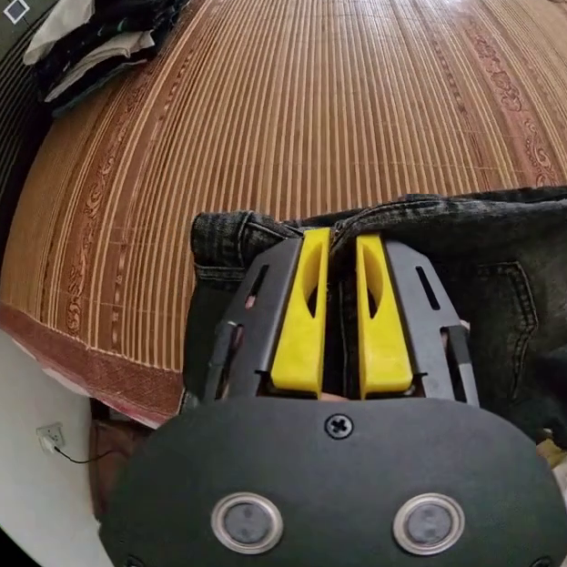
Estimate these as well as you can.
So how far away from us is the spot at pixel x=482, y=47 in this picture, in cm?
Somewhere near 26.4 cm.
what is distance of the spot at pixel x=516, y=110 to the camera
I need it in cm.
That's 24.7 cm.
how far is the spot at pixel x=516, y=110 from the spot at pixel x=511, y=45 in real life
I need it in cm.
About 25.2 cm apart.
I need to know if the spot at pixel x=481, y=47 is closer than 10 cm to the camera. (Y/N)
N.
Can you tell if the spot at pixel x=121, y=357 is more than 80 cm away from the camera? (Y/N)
N.
